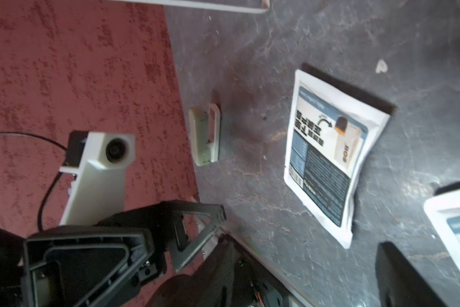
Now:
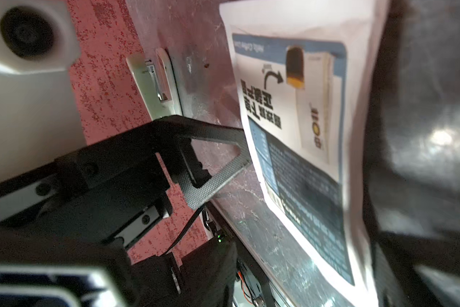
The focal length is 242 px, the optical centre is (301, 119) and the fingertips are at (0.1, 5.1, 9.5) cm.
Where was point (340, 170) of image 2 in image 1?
[352, 175]
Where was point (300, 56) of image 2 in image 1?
[345, 122]
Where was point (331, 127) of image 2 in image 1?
[353, 158]
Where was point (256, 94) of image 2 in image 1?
[309, 123]
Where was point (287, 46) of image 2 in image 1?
[339, 114]
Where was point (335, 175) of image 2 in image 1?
[349, 175]
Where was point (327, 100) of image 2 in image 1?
[354, 146]
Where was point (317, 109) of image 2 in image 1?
[348, 146]
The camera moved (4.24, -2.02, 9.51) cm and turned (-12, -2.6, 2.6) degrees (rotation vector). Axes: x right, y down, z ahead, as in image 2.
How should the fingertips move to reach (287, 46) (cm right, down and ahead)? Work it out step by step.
Same point in image 1: (339, 114)
Lens distortion: small
With the camera's turn undone = (339, 114) rotated by (12, 2.6, -2.6) degrees = (350, 60)
Shift in x = 350 − 287 = 63 px
Pixels from centre = 350 − 301 = 49 px
Depth = (focal length × move right − pixels from centre × move ahead) ÷ shift = (242 × 4.24 − 49 × 9.51) ÷ 63 = (1026.08 − 465.99) ÷ 63 = 560.09 ÷ 63 = 8.9 cm
Right of the camera ≈ -0.5 cm
Down from the camera ≈ -2.5 cm
From the fingertips = (right, down, depth) − fingertips = (-0.5, -2.5, 8.9) − (0.1, 5.1, 9.5) = (-0.6, -7.6, -0.6) cm
Would the fingertips close on that exact spot? no
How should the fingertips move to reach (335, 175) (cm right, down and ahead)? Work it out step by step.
Same point in image 1: (349, 175)
Lens distortion: small, but non-square pixels can throw off triangulation
Depth ≈ 8.5 cm
Right of the camera ≈ 1.2 cm
Down from the camera ≈ 1.8 cm
From the fingertips = (right, down, depth) − fingertips = (1.2, 1.8, 8.5) − (0.1, 5.1, 9.5) = (1.1, -3.3, -1.0) cm
Would the fingertips close on that exact spot? no
